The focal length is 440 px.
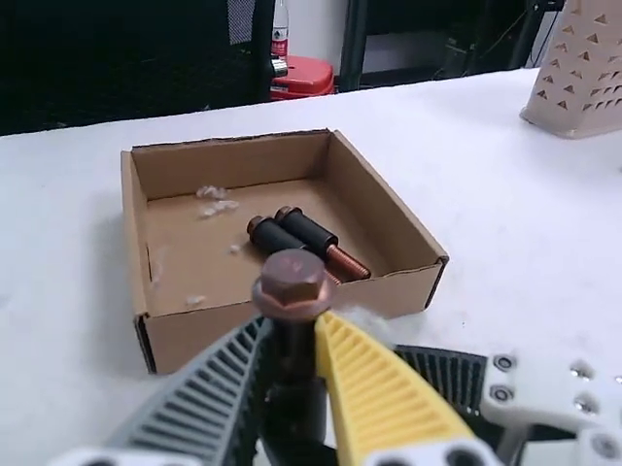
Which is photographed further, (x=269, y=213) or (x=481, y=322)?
(x=269, y=213)

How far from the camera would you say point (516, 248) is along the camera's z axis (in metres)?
0.258

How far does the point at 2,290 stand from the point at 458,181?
11.20 inches

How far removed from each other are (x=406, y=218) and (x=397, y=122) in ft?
0.474

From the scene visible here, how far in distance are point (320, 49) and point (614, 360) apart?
57.35 inches

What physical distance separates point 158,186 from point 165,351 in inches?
5.27

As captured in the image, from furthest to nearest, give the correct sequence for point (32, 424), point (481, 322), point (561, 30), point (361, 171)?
point (561, 30) → point (361, 171) → point (481, 322) → point (32, 424)

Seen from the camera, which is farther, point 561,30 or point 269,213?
point 561,30

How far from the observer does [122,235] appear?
0.266m

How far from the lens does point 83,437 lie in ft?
0.597

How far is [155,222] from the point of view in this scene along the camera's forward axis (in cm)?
27.3

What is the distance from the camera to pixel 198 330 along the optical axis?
195mm

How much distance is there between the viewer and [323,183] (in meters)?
0.313

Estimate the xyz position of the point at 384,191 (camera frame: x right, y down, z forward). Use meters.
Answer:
(0.043, -0.025, 0.258)

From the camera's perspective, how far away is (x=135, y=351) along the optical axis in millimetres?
210

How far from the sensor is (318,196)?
0.302 meters

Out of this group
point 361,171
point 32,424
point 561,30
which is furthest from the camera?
point 561,30

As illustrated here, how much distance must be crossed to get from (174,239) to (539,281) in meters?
0.209

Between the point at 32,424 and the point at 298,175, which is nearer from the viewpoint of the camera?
the point at 32,424

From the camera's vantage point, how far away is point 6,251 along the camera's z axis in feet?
0.842

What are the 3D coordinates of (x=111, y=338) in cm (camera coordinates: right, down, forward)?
(-9.8, 5.1, 21.6)

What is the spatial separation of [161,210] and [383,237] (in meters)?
0.141

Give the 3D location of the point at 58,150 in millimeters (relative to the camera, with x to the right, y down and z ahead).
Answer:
(-189, -62, 329)
